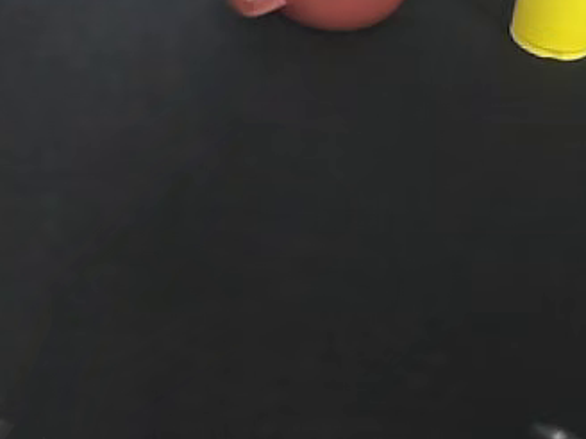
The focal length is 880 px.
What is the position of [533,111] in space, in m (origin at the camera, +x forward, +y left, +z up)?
(0.465, -0.123, 0.055)

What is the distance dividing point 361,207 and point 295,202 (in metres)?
0.030

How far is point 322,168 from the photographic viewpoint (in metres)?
0.419

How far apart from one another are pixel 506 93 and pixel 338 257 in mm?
155

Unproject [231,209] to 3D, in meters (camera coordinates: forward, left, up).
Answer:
(0.395, 0.028, 0.004)

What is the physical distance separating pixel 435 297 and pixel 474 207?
2.37 inches

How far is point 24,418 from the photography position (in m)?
0.312

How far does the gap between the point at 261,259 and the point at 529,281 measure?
11.4cm

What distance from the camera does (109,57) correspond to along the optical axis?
0.465 metres

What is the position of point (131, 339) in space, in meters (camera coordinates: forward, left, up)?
(0.340, 0.063, -0.047)

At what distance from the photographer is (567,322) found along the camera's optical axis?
367 millimetres

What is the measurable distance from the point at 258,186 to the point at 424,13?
18.1cm

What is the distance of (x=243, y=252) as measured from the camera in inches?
14.87

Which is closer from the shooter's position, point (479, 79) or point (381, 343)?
point (381, 343)

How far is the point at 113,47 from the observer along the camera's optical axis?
472 millimetres

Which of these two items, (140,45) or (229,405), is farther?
(140,45)

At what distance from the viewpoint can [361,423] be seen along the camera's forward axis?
1.063 feet

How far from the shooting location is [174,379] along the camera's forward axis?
330mm

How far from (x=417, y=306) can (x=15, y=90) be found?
0.229 m

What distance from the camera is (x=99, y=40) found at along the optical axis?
1.561 feet
